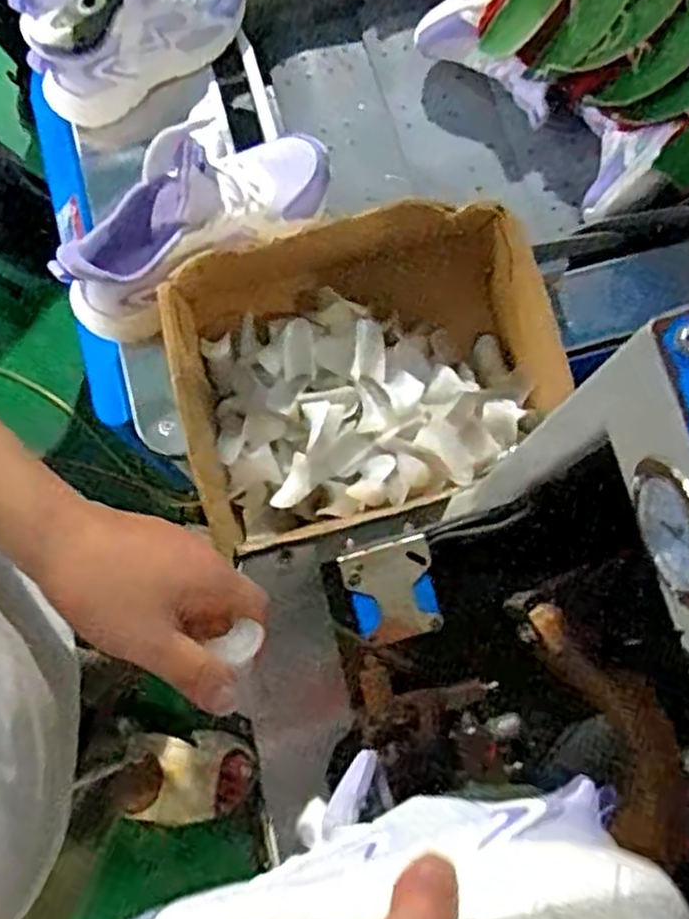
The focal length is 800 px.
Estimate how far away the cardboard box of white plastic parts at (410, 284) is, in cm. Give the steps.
Edges: (178, 419), (555, 316)
Physical size: about 34.9 cm
Size in pixels = sqrt((555 - 178)^2 + (419 - 316)^2) = 391 px
Depth = focal length * physical size / size in pixels = 800 * 34.9 / 391 = 71.4 cm
